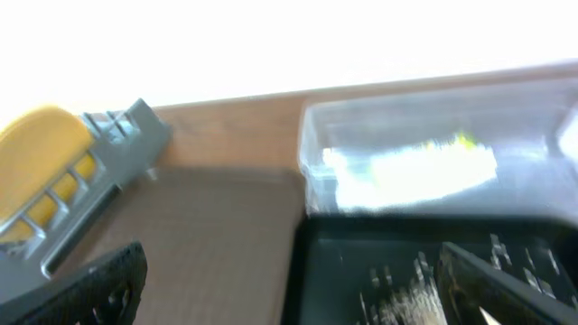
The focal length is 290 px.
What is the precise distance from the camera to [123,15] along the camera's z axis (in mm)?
563

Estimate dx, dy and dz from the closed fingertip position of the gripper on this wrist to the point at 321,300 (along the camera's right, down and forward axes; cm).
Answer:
(3.6, 10.7, 20.4)

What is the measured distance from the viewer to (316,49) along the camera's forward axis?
0.56m

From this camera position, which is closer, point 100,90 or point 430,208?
point 430,208

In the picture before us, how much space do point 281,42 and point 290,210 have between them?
1.111 feet

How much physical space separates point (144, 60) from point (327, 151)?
461 mm

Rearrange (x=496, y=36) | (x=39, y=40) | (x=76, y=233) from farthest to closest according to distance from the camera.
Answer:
1. (x=39, y=40)
2. (x=496, y=36)
3. (x=76, y=233)

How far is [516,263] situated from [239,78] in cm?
54.6

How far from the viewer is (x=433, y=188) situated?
0.35m

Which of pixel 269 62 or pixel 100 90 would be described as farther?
pixel 100 90

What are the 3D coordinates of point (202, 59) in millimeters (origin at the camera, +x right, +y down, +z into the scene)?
(-173, -211, 605)

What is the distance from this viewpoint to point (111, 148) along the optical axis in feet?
1.49

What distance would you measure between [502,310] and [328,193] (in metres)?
0.25

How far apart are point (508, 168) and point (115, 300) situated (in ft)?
1.44

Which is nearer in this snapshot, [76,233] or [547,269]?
[547,269]

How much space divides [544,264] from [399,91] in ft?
1.19

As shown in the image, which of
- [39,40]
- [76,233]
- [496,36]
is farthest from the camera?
[39,40]

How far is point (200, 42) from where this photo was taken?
581mm

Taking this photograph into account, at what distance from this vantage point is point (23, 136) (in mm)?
344

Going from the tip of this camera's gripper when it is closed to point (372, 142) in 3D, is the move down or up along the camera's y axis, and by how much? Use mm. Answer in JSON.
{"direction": "up", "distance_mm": 61}

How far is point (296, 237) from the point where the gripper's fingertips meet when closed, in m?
0.23

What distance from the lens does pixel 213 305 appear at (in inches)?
12.41

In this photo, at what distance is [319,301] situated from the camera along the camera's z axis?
0.977 feet

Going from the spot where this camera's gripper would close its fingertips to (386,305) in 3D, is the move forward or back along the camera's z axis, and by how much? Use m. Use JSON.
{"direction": "forward", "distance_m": 0.189}

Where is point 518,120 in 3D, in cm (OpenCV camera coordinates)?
(28.8, -5.0, 35.9)

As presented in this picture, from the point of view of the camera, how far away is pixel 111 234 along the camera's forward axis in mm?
417

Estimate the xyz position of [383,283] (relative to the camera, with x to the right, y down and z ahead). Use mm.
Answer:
(100, 126, 299)
